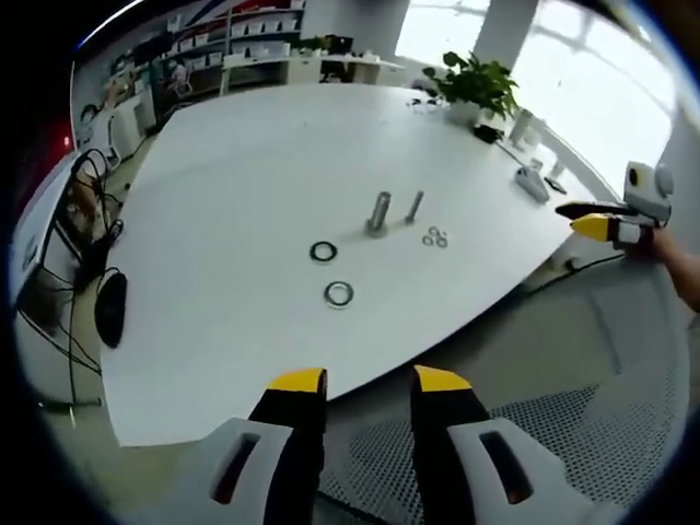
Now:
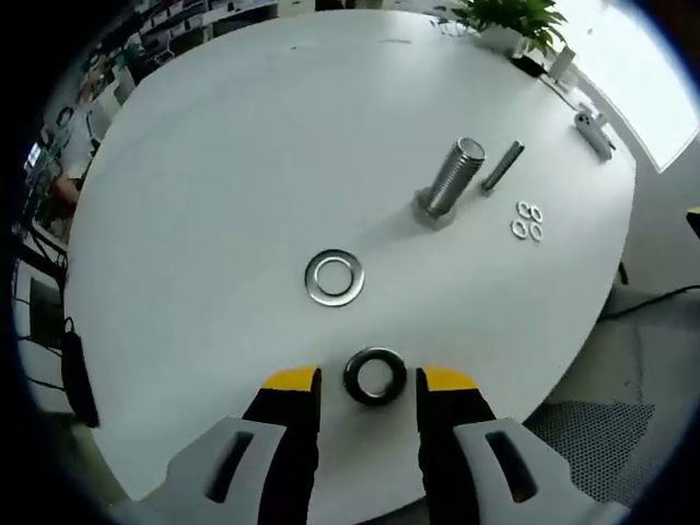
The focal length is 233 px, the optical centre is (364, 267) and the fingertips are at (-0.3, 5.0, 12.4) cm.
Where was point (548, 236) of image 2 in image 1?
[452, 246]
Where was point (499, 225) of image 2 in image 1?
[416, 239]
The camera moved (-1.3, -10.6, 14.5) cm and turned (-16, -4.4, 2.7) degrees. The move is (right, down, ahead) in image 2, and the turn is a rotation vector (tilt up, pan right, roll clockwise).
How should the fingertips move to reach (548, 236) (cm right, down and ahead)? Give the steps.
Match in image 1: (452, 246)
Lens distortion: too large to triangulate
Depth by eye ~ 17.1 cm
Right of the camera ~ 17.8 cm
Down from the camera ~ -2.9 cm
Offset = (right, down, depth) - fingertips = (17.8, -2.9, 17.1) - (-0.3, 5.0, 12.4) = (18.1, -7.9, 4.7) cm
Between the fingers? no
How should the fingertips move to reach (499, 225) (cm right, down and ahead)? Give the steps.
Match in image 1: (416, 239)
Lens distortion: too large to triangulate
Depth by eye ~ 16.7 cm
Right of the camera ~ 11.2 cm
Down from the camera ~ -3.4 cm
Offset = (right, down, depth) - fingertips = (11.2, -3.4, 16.7) - (-0.3, 5.0, 12.4) = (11.5, -8.4, 4.3) cm
Between the fingers? no
